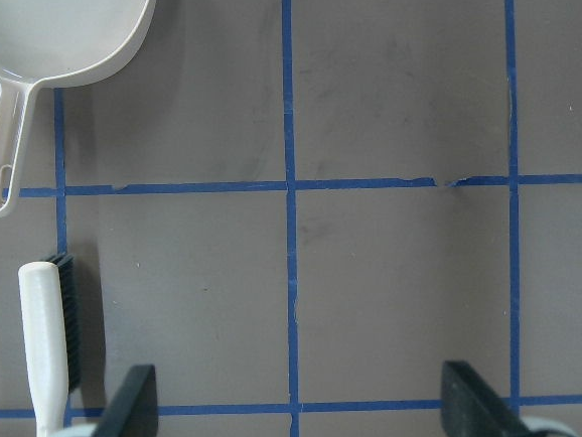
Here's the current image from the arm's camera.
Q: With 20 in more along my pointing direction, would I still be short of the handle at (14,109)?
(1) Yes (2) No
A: 2
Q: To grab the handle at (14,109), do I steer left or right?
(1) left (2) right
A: 1
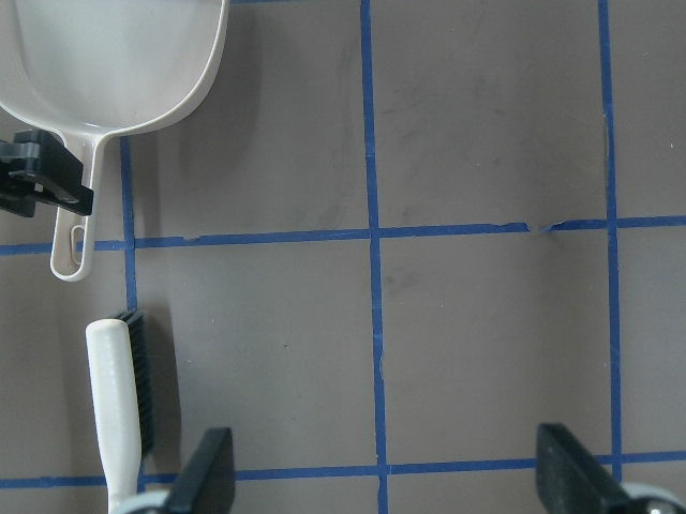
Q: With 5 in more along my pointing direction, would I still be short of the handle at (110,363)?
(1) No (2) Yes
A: 2
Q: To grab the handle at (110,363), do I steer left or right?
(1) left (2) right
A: 1
